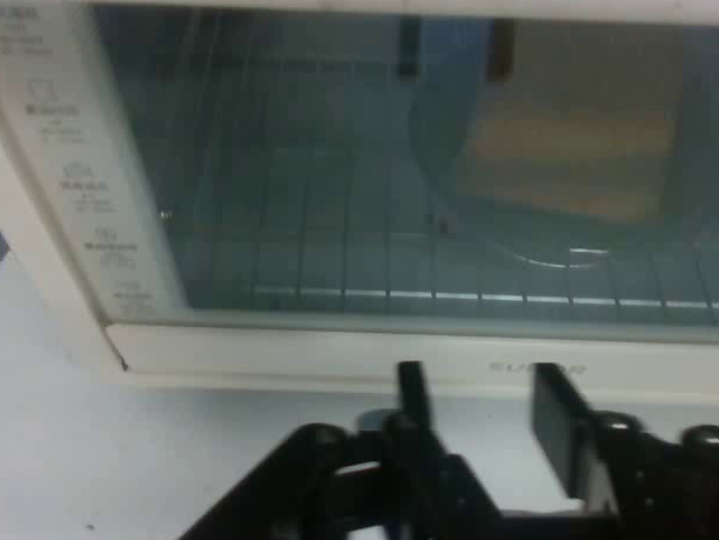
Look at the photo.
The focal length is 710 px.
Pixel 640,166 has a depth from the camera of 35 cm.
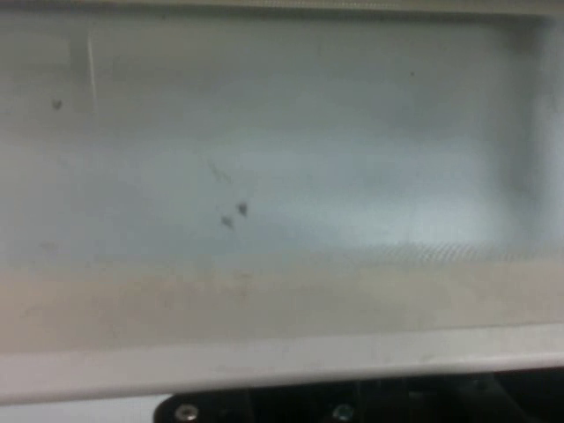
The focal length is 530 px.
Pixel 375,48 has a depth from the camera of 35 cm.
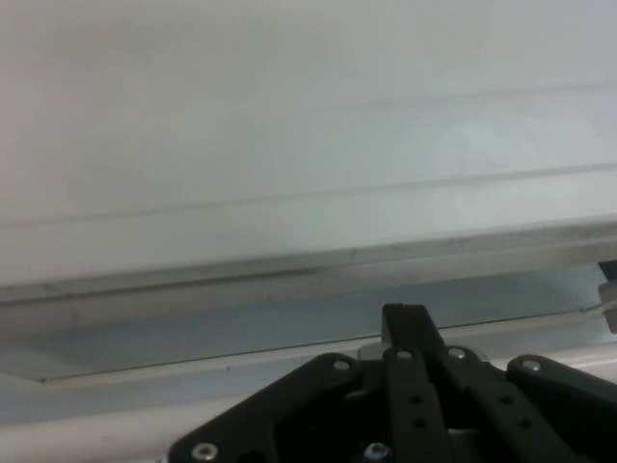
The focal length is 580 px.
Pixel 420,258 has a depth from the camera of 21 cm.
